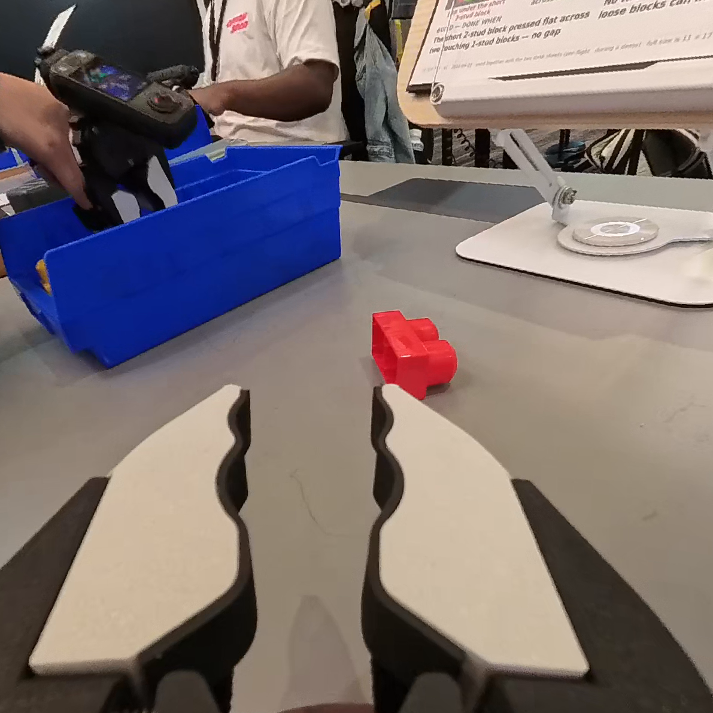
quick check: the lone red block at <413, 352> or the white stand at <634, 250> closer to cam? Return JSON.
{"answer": "lone red block"}

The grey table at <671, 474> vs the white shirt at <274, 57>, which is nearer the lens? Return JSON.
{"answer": "grey table"}

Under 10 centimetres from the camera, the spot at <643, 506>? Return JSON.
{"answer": false}

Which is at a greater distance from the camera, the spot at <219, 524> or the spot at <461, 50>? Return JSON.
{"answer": "spot at <461, 50>"}

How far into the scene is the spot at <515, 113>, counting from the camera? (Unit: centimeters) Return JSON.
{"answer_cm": 36.7}

